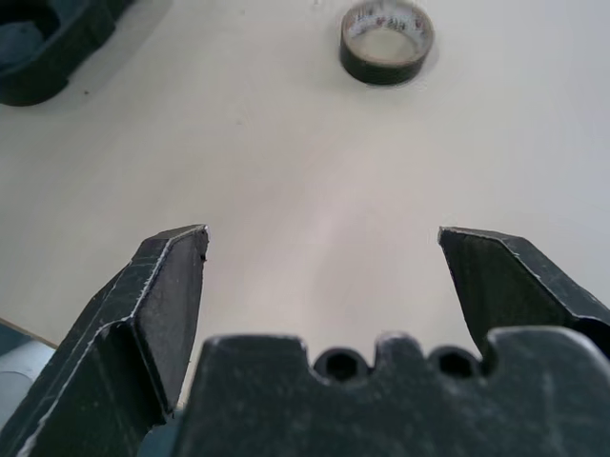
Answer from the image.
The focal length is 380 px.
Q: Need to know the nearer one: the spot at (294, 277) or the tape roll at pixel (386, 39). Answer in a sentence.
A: Of the two, the spot at (294, 277) and the tape roll at pixel (386, 39), the one nearest the camera is the spot at (294, 277).
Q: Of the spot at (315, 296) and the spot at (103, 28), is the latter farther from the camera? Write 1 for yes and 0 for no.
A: 1
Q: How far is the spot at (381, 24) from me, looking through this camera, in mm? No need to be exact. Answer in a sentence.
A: In this image, the depth of the spot at (381, 24) is roughly 242 millimetres.
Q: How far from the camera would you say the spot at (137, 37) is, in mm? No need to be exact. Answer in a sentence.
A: The camera depth at the spot at (137, 37) is 239 millimetres.
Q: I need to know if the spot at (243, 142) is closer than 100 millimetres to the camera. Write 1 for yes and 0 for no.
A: 0
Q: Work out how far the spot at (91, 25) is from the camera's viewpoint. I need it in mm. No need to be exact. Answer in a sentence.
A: The spot at (91, 25) has a depth from the camera of 220 millimetres.
